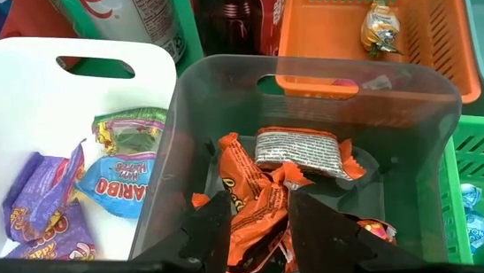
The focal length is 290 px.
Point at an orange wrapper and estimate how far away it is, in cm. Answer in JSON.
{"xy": [309, 147], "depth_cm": 18.8}
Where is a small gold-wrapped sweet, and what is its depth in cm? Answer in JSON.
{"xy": [380, 26], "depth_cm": 22.1}
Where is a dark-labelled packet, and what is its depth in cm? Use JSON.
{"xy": [32, 214], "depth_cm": 16.0}
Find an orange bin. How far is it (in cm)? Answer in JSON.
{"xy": [325, 16], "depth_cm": 26.2}
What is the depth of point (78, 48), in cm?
17.8
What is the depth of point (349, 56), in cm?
24.2
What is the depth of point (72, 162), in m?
0.19
